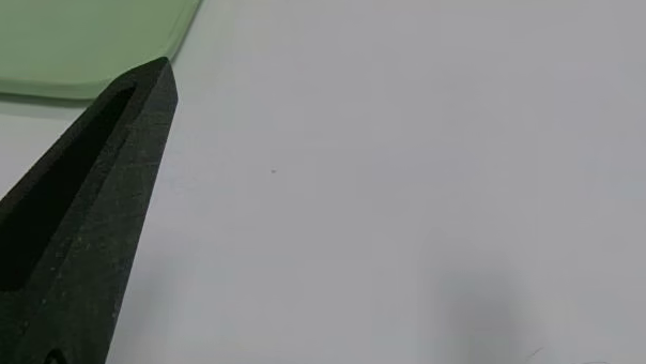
The distance between the lens and the point at <567, 294> is 21.6 centimeters.
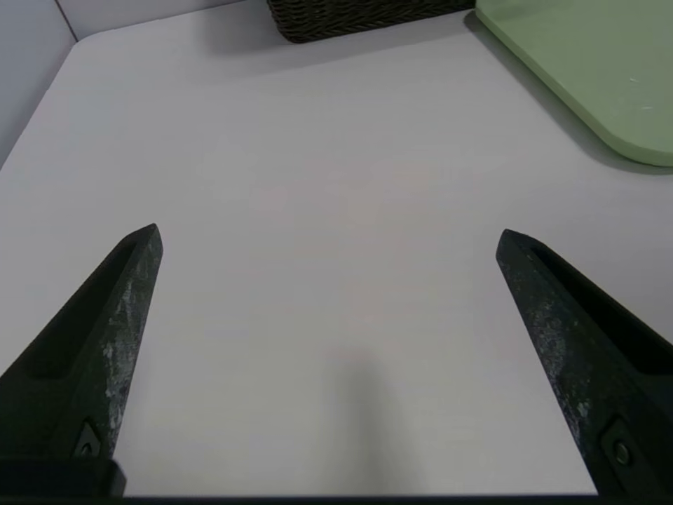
The distance between the lens and the point at <366, 457> is 17.5 centimeters.
